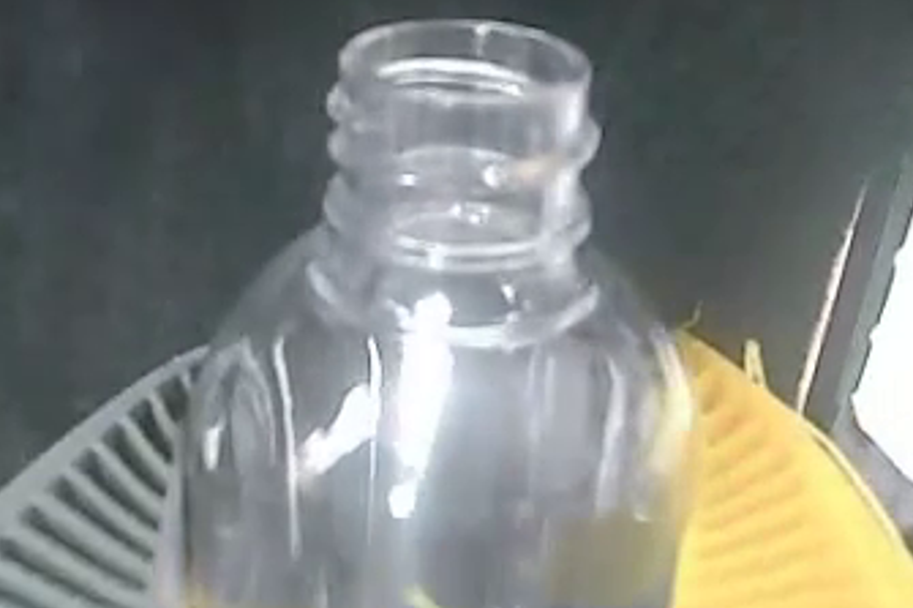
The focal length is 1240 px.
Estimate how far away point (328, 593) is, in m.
0.10
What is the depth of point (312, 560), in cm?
10.1
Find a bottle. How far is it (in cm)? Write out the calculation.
Pixel: (437, 451)
Edges: (189, 444), (688, 444)
Size in pixels = 688 - 189 = 499 px
Real size ~ 4.3 cm
Depth = focal length * real size / size in pixels = 1240 * 4.3 / 499 = 10.7 cm
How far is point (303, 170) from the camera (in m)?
0.16
